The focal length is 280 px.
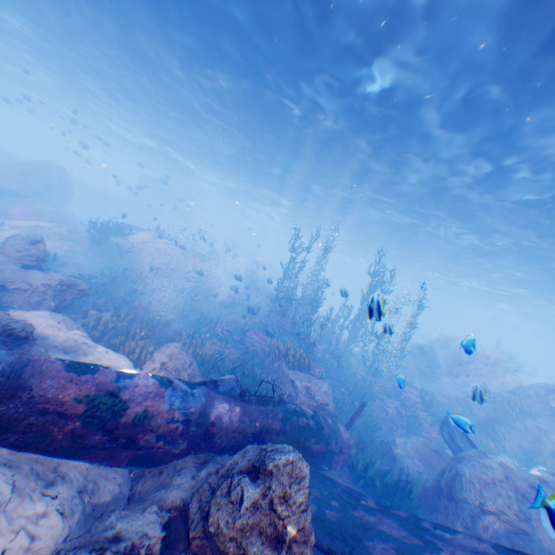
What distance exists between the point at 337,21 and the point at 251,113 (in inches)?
340

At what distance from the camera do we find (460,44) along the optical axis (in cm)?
829

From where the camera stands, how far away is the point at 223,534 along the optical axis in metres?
2.89

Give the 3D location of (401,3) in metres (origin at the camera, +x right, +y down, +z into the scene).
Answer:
(3.52, -7.77, 7.85)

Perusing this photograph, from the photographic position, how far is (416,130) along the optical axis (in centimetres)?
1254

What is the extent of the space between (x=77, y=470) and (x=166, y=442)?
1.19 meters

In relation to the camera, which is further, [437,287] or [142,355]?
[437,287]

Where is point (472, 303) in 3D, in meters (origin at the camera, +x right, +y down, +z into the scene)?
(33.76, 4.59, 48.12)

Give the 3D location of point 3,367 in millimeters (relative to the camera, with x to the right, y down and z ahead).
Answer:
(-3050, 1001, 3094)

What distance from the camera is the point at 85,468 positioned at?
13.5ft

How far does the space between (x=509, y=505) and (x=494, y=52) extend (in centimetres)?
1207

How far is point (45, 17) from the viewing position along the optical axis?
52.4 ft

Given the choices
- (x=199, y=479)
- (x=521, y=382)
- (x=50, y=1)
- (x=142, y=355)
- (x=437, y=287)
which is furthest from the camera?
(x=437, y=287)

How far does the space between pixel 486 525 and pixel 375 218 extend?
22986mm

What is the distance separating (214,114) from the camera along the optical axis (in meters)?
19.1

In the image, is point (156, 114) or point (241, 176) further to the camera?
point (241, 176)

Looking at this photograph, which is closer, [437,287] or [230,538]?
[230,538]

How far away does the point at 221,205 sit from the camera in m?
55.0

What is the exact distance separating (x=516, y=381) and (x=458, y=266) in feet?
40.7

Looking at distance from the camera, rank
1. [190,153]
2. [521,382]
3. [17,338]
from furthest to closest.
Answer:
[190,153] > [521,382] > [17,338]

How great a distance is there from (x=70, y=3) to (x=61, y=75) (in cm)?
1320

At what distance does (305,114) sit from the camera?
14.7m

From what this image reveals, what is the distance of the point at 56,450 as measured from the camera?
351 centimetres
